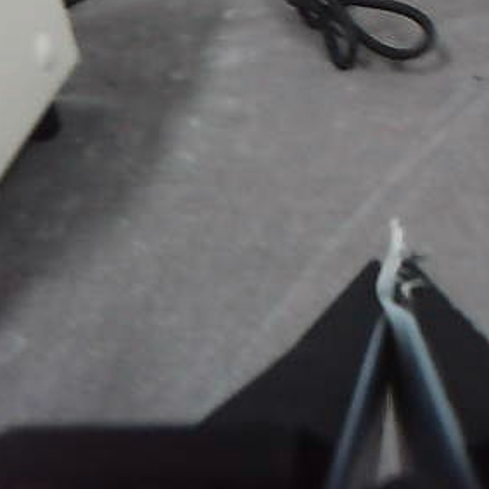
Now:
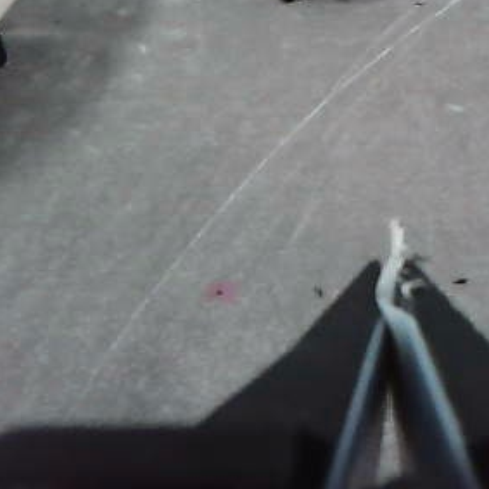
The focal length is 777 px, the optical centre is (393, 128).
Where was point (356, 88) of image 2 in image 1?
[408, 182]
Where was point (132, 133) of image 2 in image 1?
[180, 226]
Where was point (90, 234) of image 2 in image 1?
[134, 349]
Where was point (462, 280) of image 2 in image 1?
out of view
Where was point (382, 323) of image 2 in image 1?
on the gripper
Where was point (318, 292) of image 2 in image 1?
hidden
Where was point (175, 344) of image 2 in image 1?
out of view
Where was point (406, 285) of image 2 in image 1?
on the gripper
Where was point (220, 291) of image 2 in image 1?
hidden
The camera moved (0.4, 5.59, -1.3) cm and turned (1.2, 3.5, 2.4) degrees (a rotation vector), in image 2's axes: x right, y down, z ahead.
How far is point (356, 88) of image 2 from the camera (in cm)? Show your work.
In image 1: (408, 182)
Lens distortion: small
With the camera's turn undone = (408, 182) rotated by (-1.2, -3.5, -2.4) degrees = (363, 199)
Parallax in y = 199 - 88 = 111 px
Pixels from centre = 199 - 128 = 71 px
Depth = (focal length * move down - pixels from centre * move ahead) / parallax = (777 * 5.59 - 71 * (-1.3)) / 111 = (4343.43 - (-92.3)) / 111 = 4435.73 / 111 = 40.0 cm
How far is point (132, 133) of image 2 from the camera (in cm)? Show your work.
In image 1: (180, 226)
Lens distortion: small
With the camera's turn undone = (180, 226) rotated by (-1.2, -3.5, -2.4) degrees = (132, 255)
Parallax in y = 255 - 133 = 122 px
Pixels from centre = 255 - 128 = 127 px
Depth = (focal length * move down - pixels from centre * move ahead) / parallax = (777 * 5.59 - 127 * (-1.3)) / 122 = (4343.43 - (-165.1)) / 122 = 4508.53 / 122 = 37.0 cm
